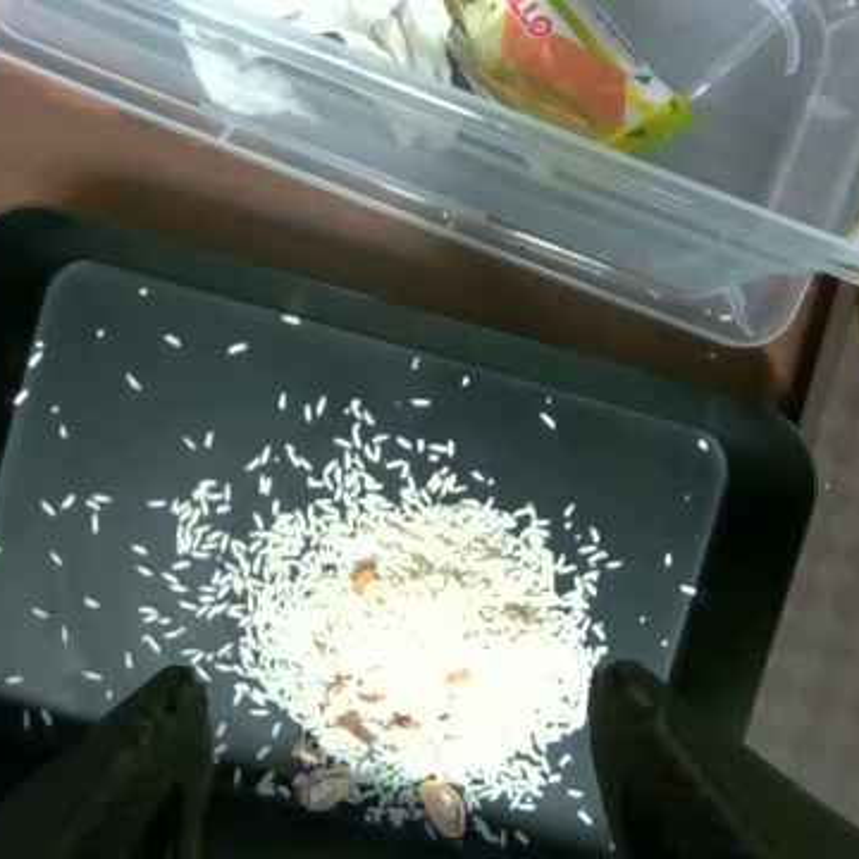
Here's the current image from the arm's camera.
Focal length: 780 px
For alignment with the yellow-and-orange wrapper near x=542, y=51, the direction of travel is right.
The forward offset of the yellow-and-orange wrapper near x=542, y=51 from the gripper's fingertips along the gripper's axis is 21.1 cm.
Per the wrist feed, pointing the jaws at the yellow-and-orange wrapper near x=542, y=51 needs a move up.
